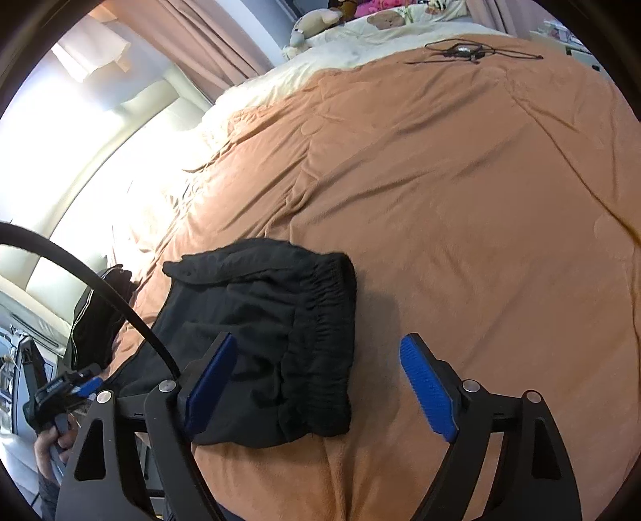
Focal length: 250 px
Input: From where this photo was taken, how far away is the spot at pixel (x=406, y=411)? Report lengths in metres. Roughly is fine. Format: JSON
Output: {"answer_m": 0.13}
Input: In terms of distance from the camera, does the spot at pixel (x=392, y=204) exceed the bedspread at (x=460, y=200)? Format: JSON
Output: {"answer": true}
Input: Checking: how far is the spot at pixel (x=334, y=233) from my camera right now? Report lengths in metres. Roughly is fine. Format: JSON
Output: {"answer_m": 0.24}
